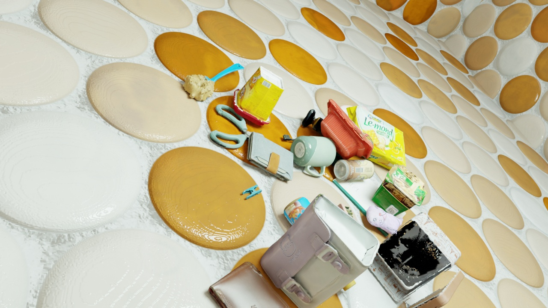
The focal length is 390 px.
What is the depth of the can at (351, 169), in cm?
112.6
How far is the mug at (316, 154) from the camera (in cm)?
107.4
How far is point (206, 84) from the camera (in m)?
1.085
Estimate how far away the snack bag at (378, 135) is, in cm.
129.3
